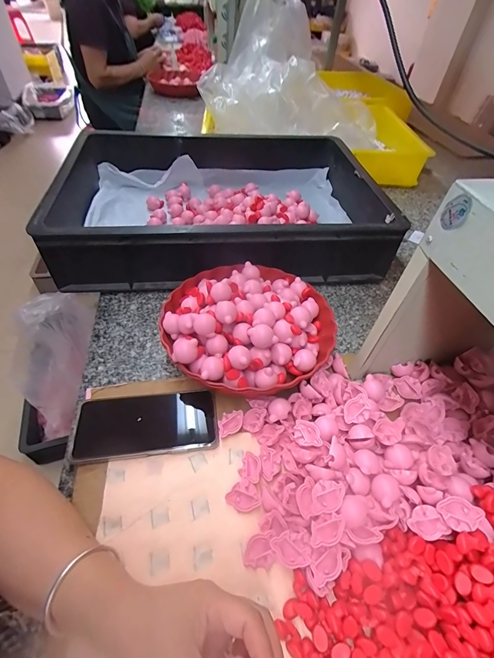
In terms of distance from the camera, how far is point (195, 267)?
548mm

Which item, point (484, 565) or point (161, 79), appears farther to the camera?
point (161, 79)

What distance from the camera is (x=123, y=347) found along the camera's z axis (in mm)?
479

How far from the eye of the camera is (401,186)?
2.935ft

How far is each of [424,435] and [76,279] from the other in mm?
538

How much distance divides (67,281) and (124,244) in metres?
0.127

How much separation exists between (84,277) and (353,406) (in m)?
0.444

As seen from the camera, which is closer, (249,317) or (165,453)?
(165,453)

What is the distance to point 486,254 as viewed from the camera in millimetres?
239

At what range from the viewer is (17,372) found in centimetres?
96.0

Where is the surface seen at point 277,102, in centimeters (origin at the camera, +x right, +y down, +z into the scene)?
(7.0, -52.4, 74.9)

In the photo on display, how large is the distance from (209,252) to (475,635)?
51.1cm

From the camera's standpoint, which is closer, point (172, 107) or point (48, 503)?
point (48, 503)

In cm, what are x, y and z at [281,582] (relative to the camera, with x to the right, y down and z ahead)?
(3.2, 23.7, 30.2)

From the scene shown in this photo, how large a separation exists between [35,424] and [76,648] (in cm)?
95.4

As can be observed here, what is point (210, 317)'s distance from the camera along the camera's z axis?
0.408m

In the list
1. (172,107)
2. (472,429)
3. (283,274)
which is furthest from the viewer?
(172,107)

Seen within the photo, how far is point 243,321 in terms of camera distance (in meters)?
0.425

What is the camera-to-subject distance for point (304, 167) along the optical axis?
2.628 ft

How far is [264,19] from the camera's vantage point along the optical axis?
0.830 metres

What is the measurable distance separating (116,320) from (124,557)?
12.60 inches

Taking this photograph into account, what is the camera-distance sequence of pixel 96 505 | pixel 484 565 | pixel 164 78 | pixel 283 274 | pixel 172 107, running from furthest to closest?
pixel 164 78 → pixel 172 107 → pixel 283 274 → pixel 96 505 → pixel 484 565

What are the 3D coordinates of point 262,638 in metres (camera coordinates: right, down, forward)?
(0.010, 0.207, 0.216)
